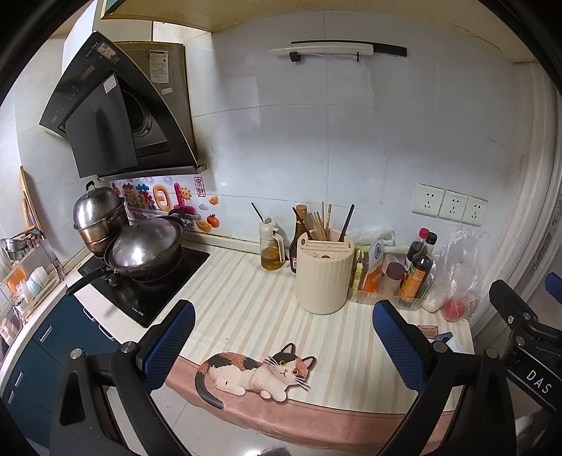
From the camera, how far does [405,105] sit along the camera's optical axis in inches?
15.18

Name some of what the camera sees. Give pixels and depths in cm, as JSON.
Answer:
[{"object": "centre-frame holder", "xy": [325, 277], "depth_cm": 48.6}]

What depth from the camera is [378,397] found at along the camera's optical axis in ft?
1.142

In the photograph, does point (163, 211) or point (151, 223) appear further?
point (163, 211)

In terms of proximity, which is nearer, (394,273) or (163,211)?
(394,273)

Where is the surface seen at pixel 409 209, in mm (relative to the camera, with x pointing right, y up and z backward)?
(359, 83, -531)

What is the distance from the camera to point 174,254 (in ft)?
2.114

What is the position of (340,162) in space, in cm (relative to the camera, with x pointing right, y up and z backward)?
(15.5, 20.2, -53.1)

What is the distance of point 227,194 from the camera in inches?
27.97

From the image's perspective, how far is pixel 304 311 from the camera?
1.894 feet

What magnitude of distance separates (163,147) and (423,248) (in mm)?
816

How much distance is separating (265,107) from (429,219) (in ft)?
1.833

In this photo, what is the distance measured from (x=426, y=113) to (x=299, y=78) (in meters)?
0.329

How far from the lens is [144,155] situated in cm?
61.7

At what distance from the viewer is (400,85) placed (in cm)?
36.0

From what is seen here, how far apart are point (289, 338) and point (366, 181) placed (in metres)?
0.460

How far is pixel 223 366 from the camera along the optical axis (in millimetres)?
441

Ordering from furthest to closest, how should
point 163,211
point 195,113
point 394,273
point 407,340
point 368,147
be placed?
point 163,211
point 195,113
point 394,273
point 368,147
point 407,340
